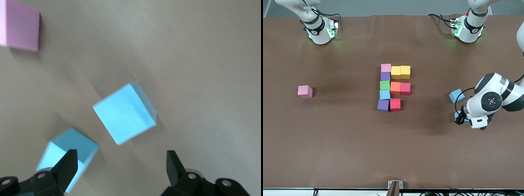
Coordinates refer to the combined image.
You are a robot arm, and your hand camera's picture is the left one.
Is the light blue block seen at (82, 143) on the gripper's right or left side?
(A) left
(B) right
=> (A) left
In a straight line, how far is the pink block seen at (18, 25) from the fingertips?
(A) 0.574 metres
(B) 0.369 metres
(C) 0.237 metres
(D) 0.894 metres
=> (C) 0.237 metres
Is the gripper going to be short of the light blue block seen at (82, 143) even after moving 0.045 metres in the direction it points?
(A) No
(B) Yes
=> (B) Yes
